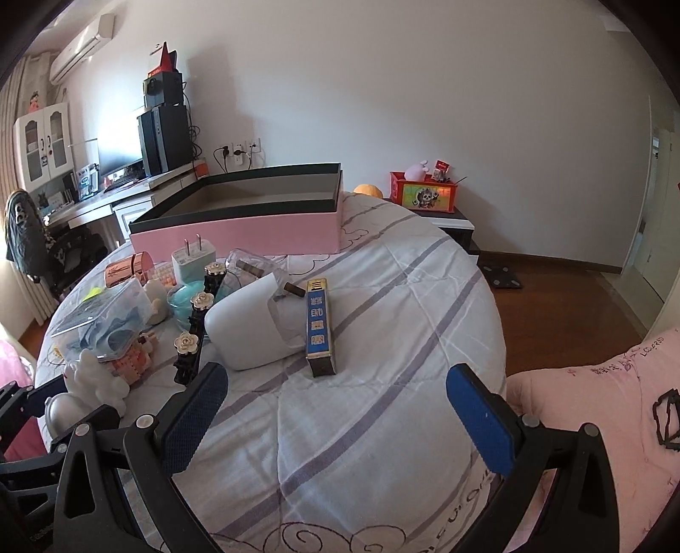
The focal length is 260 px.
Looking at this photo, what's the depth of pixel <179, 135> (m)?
1.049 metres
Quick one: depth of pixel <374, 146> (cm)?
125.8 centimetres
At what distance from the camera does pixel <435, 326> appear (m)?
0.181 metres
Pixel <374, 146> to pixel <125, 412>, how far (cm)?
147.3 centimetres
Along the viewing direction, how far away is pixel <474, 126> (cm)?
112.2 centimetres
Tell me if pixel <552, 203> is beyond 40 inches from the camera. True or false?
true
